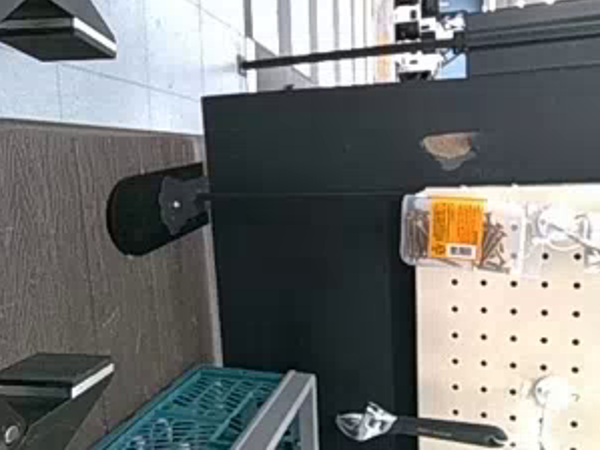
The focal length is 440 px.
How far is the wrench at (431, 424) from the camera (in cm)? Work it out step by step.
Physical size ≈ 14.7 cm
Edges: (335, 420), (500, 428)
Size in the image = √((500 − 335)² + (428 − 420)²) = 165 px
Distance from the camera = focal length × physical size / size in the image = 440 × 14.7 / 165 = 39.2 cm
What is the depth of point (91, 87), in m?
1.035
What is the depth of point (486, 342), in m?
0.455
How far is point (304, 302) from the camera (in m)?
0.547
